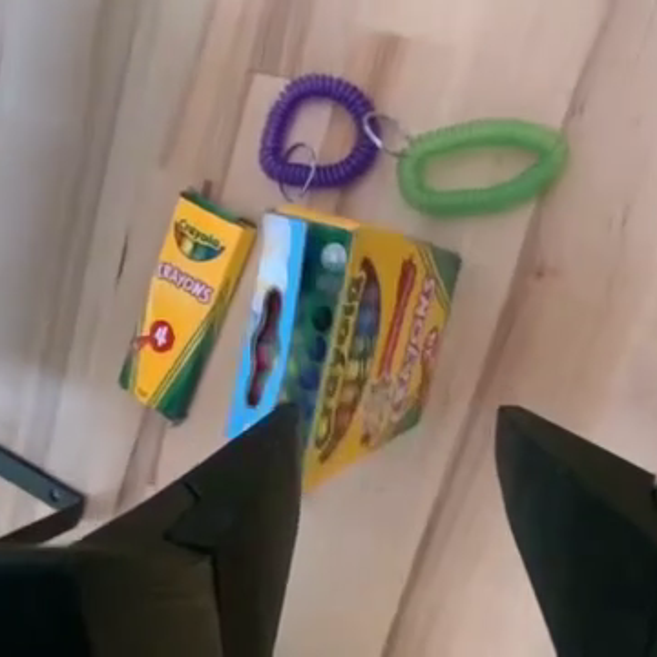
1. size check: the smaller crayon box @ (x=208, y=239) or the green coil @ (x=493, y=134), which wins?
I'd go with the smaller crayon box.
2. Looking at this photo, what's the depth of the green coil @ (x=493, y=134)? Use cm. Roughly is fine.
Depth: 22 cm.
3. Before I do anything, I need to know how wide the green coil @ (x=493, y=134) is. Use cm. Roughly is fine.
Approximately 3 cm.
